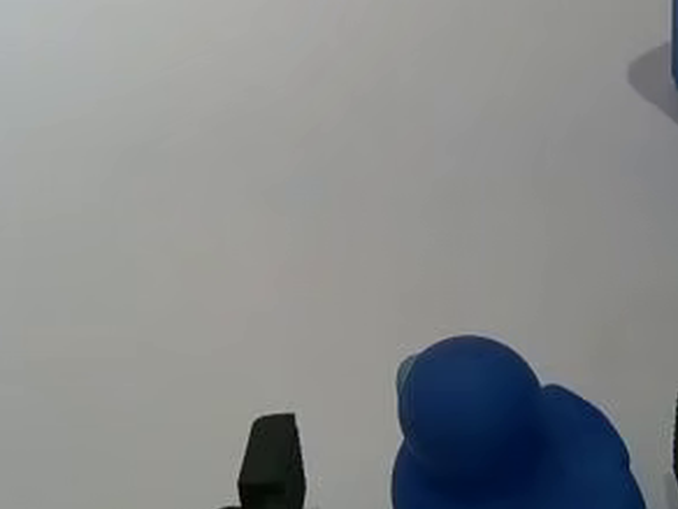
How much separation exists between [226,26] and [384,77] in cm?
7.3

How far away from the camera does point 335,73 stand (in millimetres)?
310

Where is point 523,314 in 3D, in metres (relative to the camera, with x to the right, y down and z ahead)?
(0.046, 0.015, 0.226)

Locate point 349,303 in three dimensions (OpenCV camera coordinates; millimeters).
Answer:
(3, 12, 240)

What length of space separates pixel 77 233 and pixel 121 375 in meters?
0.06

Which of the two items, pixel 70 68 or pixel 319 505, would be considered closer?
pixel 319 505

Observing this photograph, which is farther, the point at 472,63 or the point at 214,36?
the point at 214,36

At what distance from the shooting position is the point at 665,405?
201mm

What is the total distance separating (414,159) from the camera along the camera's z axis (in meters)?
0.27

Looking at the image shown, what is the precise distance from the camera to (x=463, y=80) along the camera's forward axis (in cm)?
29.5

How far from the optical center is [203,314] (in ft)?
0.80

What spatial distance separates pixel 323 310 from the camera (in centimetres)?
23.9

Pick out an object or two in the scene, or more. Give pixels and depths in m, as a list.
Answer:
- duck (511, 477): 0.159 m

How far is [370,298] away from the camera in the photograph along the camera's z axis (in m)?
0.24

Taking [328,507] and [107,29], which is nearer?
[328,507]

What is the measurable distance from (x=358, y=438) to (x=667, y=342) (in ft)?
0.24

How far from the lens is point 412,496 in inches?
6.63

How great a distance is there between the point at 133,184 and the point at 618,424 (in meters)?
0.16
